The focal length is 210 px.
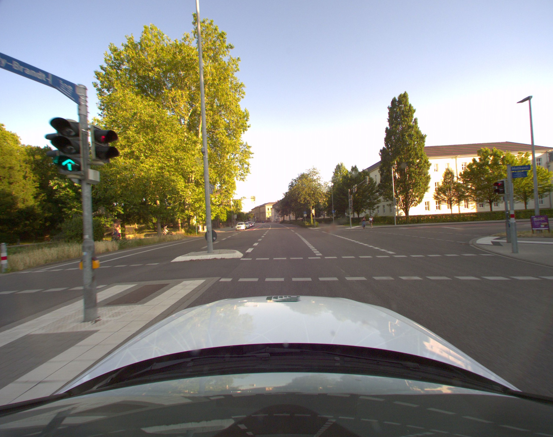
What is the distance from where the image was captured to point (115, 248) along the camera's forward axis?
14238mm

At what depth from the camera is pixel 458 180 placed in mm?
37023

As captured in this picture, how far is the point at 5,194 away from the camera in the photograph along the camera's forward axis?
20.7m

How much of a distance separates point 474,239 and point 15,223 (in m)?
46.1

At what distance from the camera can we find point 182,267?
7.38m

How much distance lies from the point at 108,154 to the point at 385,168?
39.6m

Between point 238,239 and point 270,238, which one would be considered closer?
point 270,238

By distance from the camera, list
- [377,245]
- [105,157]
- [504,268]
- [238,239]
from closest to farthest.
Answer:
[105,157] < [504,268] < [377,245] < [238,239]

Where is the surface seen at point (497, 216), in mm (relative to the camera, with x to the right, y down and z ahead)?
(30805, -137, 29304)

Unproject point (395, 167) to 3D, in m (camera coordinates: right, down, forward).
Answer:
(20.06, -8.52, 36.08)

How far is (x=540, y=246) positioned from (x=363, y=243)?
7.32 metres

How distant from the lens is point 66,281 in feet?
20.9

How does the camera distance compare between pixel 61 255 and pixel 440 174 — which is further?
pixel 440 174

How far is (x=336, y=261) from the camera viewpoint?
7.53 meters

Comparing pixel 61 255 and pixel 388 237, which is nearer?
pixel 61 255

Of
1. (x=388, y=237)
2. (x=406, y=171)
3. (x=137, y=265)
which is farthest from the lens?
(x=406, y=171)

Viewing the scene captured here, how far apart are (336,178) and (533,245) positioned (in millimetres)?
40022

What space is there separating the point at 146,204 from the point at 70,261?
42048 mm

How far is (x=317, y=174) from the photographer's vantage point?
36.5m

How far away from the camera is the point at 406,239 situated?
529 inches

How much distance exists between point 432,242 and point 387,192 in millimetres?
25748

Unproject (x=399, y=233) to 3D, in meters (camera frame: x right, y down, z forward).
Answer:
(10.24, 1.36, 17.78)

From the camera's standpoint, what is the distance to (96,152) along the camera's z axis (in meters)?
3.38
